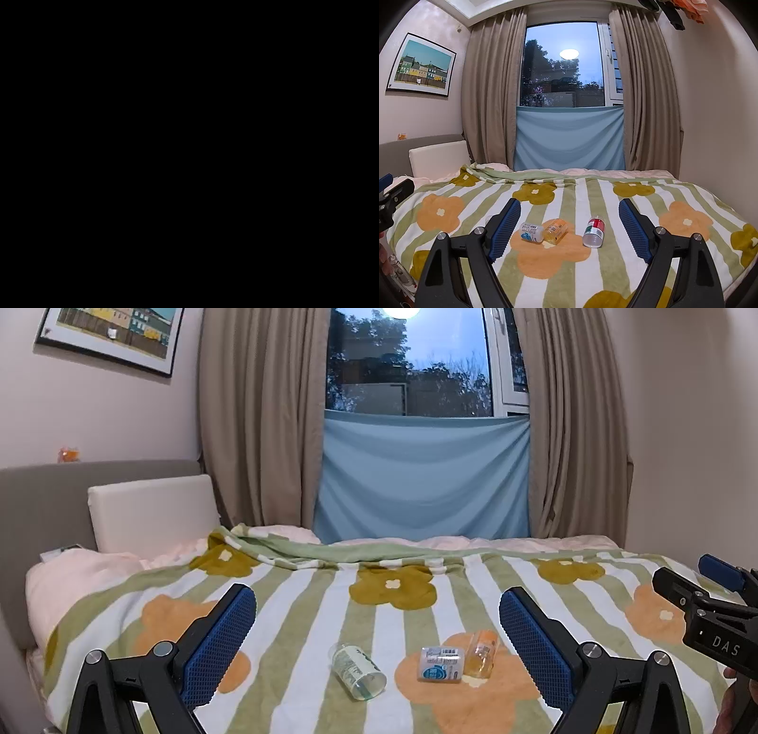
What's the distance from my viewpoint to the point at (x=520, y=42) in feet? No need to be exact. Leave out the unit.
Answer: 3
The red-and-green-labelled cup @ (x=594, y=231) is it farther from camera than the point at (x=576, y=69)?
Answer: no
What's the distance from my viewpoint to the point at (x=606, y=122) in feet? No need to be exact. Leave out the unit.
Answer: 4
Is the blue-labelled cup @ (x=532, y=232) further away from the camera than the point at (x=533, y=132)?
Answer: no
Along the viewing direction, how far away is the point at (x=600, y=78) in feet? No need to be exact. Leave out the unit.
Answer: 4
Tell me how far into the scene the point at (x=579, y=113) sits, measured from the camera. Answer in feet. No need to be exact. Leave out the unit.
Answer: 4
